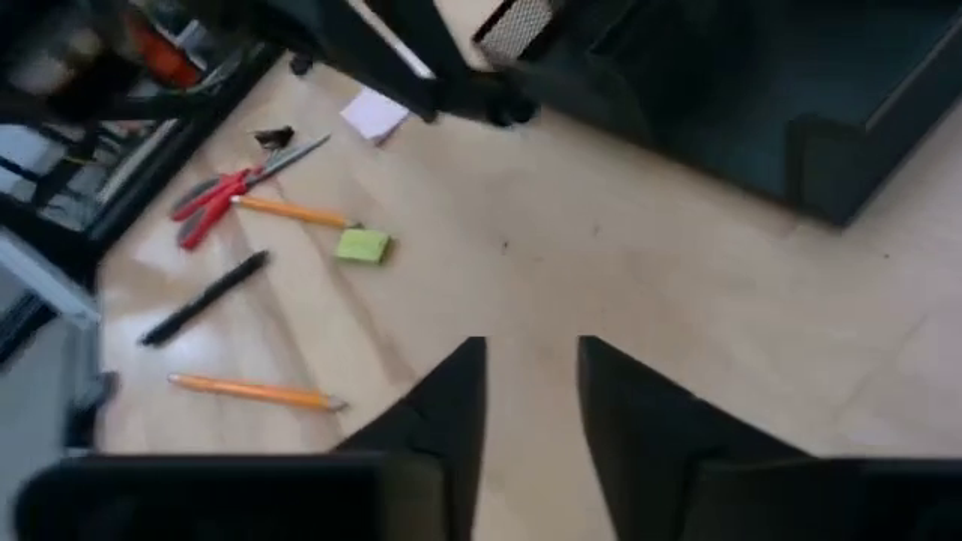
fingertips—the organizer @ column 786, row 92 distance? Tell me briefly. 172mm from the fingertips.
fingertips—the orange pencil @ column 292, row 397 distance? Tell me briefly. 205mm from the fingertips.
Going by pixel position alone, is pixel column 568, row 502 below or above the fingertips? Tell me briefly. In the photo, pixel column 568, row 502 is below the fingertips.
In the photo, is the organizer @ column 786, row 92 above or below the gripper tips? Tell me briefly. The organizer @ column 786, row 92 appears above the gripper tips in the photo.
